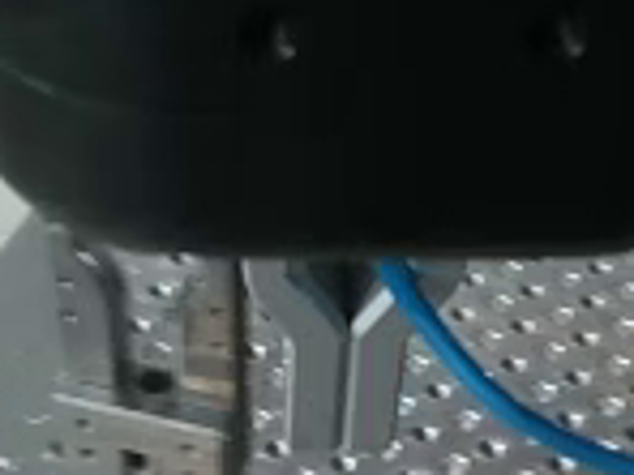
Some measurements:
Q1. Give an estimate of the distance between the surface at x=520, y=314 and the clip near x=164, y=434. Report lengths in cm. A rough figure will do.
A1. 24

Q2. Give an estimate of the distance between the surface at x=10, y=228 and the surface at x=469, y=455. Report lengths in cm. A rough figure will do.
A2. 132

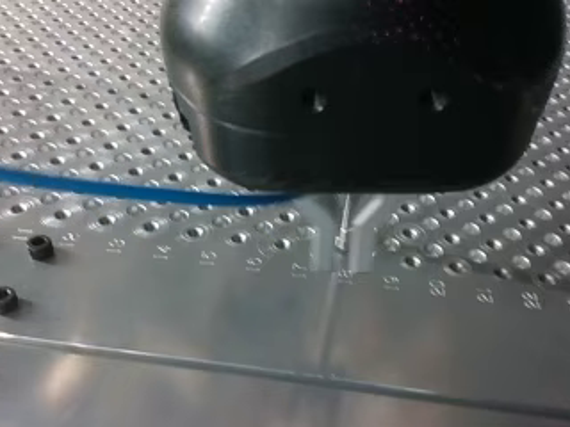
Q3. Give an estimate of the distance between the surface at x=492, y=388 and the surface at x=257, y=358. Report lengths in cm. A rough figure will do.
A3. 9

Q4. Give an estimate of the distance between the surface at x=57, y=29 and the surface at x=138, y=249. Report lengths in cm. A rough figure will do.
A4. 25

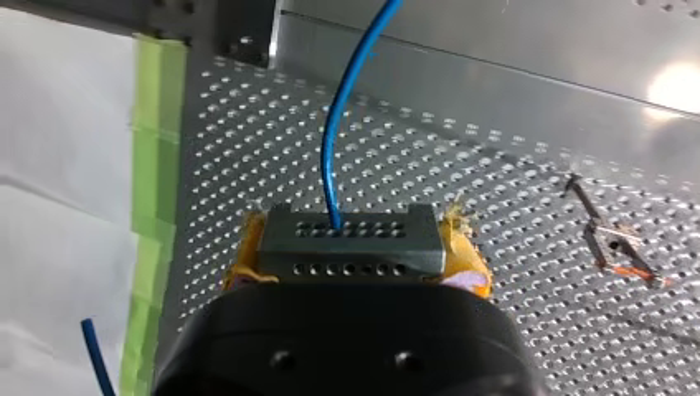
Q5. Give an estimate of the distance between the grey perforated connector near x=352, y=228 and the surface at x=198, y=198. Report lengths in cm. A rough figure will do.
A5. 43

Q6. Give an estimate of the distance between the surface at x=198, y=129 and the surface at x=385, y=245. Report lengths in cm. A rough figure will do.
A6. 42

